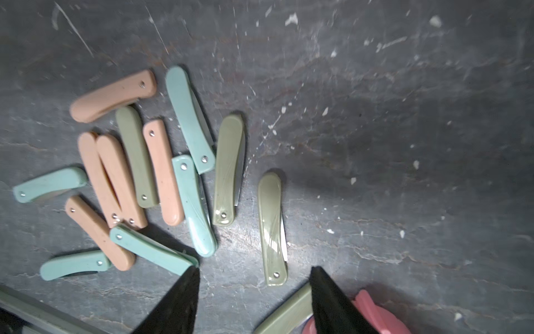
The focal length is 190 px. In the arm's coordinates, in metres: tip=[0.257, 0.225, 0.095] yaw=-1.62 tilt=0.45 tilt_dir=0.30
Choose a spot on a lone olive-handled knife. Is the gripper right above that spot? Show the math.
Lone olive-handled knife: at (270, 229)
Where the gripper would land: (273, 219)
Gap right in the image ≈ -0.003 m
Gap up in the image ≈ -0.009 m
Image right, in the arm's axes = (cos(yaw), sin(yaw)) = (cos(-1.62), sin(-1.62)) = (-0.049, -0.999)
Image up, in the arm's axes = (-sin(yaw), cos(yaw)) = (0.999, -0.049)
Move = gap right × image right + gap up × image up = -0.003 × (-0.049, -0.999) + (-0.009) × (0.999, -0.049) = (-0.009, 0.003) m
Target = tip + move = (0.257, 0.225) + (-0.009, 0.003) = (0.248, 0.228) m
Length of the move = √((-0.009)² + 0.003²) = 0.009 m
Lined up (within 0.02 m)? 0.009 < 0.02, so yes
